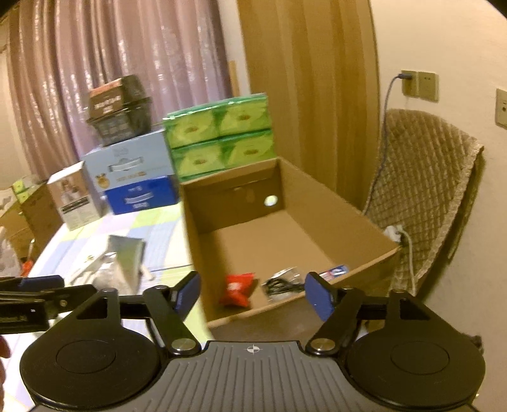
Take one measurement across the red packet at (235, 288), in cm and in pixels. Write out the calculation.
Real size ≈ 4.8 cm
Edges: (233, 305), (238, 274)
Size in pixels = √((238 − 233)² + (305 − 274)²) = 31 px
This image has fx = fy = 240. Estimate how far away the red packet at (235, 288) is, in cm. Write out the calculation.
Distance = focal length × real size / size in pixels = 240 × 4.8 / 31 = 37.2 cm
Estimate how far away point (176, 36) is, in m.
1.116
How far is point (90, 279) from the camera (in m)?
0.346
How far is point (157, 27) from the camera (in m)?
1.056
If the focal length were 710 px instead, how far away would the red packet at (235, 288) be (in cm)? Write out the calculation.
Distance = focal length × real size / size in pixels = 710 × 4.8 / 31 = 109.9 cm
